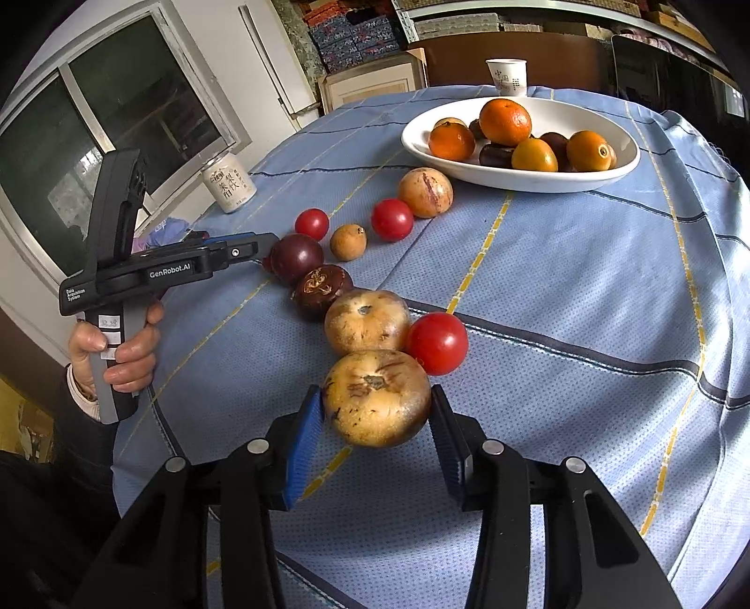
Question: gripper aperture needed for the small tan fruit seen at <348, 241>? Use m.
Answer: 0.028 m.

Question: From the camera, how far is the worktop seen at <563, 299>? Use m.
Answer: 0.140 m.

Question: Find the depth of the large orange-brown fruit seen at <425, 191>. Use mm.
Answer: 195 mm.

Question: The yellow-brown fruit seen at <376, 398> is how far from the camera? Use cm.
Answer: 10.3 cm.

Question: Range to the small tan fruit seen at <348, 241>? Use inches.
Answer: 8.0 in.

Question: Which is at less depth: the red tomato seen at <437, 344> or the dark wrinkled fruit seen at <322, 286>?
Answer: The red tomato.

